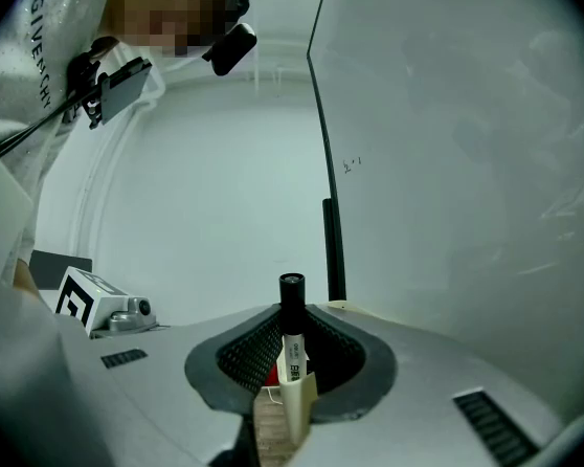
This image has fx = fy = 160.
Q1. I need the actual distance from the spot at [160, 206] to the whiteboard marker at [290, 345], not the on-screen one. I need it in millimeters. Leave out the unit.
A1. 1827

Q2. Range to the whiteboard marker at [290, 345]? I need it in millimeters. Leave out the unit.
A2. 104

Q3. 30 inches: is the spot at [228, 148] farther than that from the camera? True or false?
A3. true

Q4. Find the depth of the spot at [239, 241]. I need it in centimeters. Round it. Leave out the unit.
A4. 136

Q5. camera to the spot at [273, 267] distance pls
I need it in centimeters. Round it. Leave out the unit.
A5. 136

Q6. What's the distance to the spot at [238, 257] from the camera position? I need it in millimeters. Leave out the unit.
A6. 1336

